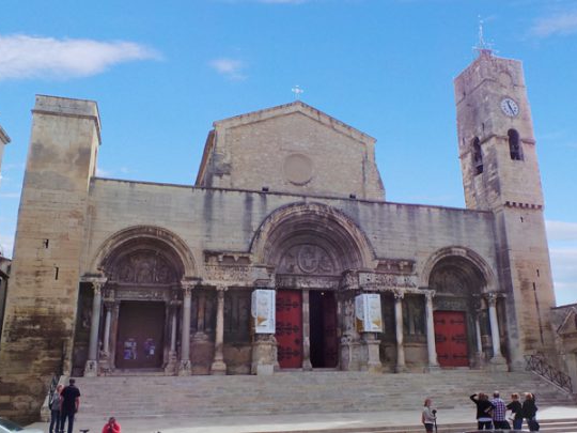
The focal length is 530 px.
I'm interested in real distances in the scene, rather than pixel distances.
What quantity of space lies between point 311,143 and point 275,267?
19.7ft

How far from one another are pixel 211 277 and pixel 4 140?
25.9ft

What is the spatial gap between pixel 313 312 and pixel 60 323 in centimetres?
925

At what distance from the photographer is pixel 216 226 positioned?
18795 mm

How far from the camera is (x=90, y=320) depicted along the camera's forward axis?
1719 cm

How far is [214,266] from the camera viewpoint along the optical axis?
18358mm

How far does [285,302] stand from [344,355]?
286cm

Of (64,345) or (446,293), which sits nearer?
(64,345)

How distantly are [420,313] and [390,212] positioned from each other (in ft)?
13.4

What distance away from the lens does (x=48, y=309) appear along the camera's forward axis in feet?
53.3

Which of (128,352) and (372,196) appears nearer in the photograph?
(128,352)

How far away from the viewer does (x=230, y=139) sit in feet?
70.3

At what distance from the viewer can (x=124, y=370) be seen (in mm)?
17655

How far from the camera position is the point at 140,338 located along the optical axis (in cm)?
1846

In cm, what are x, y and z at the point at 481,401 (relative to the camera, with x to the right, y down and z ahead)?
(351, 337, 964)

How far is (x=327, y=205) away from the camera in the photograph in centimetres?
1994

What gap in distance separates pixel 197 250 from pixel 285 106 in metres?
7.67

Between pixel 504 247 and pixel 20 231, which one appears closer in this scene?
pixel 20 231

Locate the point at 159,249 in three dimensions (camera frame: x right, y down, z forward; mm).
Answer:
(-4431, 1141, 18494)

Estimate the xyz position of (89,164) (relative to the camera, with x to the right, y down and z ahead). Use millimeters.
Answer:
(-6557, -1725, 17728)

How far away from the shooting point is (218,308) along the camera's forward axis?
1798 centimetres
